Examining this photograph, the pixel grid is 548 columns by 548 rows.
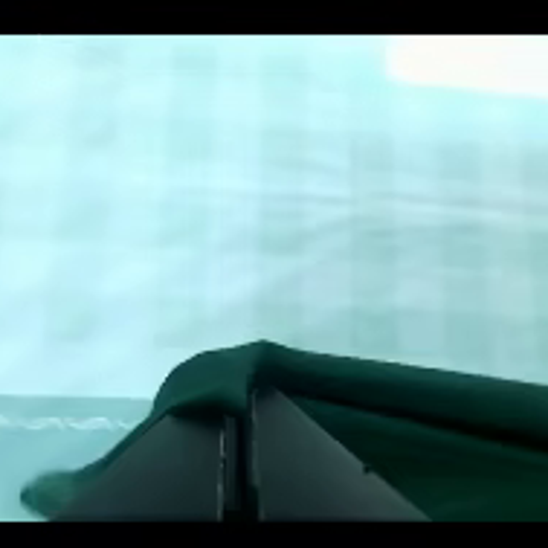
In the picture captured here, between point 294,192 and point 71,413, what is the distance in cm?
24.6

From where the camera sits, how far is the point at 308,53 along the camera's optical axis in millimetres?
609

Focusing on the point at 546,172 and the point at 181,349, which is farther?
the point at 546,172

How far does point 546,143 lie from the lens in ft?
2.068

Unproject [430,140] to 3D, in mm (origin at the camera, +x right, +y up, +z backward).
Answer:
(135, 116, -611)

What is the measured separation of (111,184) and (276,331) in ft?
0.570

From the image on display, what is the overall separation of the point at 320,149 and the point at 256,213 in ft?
0.269

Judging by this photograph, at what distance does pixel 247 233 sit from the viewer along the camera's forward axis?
1.820 ft

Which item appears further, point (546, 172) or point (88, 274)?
point (546, 172)

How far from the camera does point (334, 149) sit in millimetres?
593

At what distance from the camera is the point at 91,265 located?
20.63 inches

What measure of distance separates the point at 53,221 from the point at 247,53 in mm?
224

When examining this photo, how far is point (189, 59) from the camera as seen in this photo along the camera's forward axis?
585 mm

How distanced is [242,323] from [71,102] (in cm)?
22.5

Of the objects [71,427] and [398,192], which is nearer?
[71,427]

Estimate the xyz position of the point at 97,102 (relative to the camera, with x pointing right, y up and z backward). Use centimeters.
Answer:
(-14.3, 13.8, -56.1)

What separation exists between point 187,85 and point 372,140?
0.536 feet

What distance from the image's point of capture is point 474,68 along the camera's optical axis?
63.2 centimetres

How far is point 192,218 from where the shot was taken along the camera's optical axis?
0.550 meters

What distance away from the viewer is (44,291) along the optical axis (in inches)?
20.12

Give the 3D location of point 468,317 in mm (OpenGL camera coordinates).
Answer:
(156, -35, -566)
